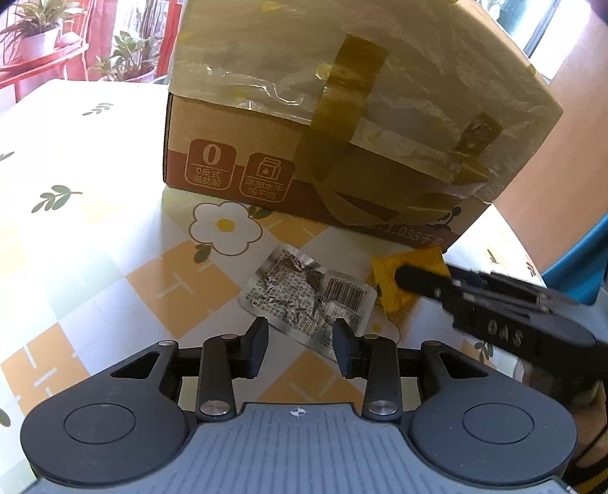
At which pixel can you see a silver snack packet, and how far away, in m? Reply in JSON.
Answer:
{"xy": [309, 298], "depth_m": 0.187}

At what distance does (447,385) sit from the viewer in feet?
0.214

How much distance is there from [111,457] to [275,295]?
5.73 inches

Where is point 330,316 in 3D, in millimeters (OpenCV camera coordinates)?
(20, 39, 184)

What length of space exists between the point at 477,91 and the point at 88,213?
28.4 centimetres

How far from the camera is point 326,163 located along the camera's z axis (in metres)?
0.186

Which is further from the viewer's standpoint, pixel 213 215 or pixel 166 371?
pixel 213 215

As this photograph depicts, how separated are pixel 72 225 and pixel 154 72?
45.24 inches

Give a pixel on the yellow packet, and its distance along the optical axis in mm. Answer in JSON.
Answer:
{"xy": [386, 279], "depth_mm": 201}

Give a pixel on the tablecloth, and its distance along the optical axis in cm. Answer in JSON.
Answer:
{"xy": [95, 235], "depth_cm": 15.5}

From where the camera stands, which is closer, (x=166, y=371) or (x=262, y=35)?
(x=166, y=371)

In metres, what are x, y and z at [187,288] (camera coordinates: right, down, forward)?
(-0.068, 0.019, 0.161)

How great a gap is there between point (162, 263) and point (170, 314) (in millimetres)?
36

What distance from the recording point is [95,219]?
0.162 meters

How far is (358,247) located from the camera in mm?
235

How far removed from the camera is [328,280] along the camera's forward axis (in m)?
0.202

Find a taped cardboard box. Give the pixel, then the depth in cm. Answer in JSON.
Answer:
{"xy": [341, 125], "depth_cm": 16.1}

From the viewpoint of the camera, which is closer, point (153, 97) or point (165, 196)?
point (165, 196)

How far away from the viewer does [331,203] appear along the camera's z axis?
217 mm

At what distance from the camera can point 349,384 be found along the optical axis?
158 mm

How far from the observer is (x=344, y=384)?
0.515 feet
